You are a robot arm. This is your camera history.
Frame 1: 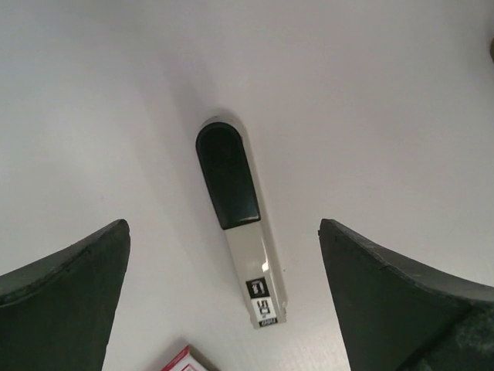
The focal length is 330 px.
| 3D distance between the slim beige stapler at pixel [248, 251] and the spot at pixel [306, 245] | 6.4 centimeters |
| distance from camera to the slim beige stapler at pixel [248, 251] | 21.2 centimeters |
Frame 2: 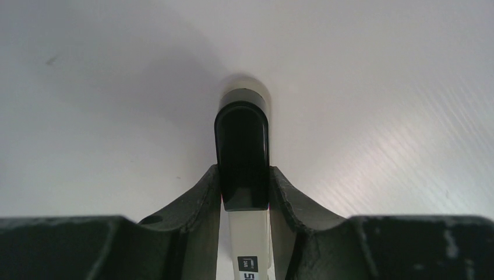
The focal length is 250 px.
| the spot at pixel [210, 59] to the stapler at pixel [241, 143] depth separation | 4.5 centimeters |
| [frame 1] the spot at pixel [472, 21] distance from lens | 24.3 centimeters |
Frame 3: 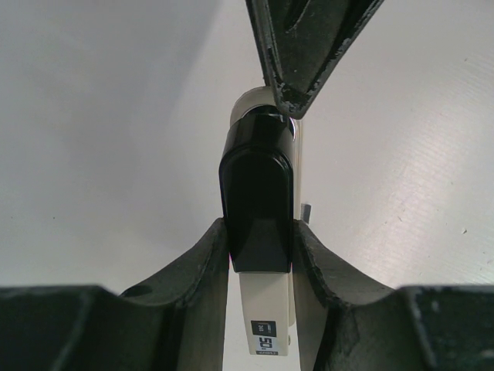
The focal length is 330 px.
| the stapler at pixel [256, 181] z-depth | 12.0 centimeters |
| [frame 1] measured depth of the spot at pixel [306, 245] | 25.7 centimeters |
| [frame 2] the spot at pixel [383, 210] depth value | 20.7 centimeters |
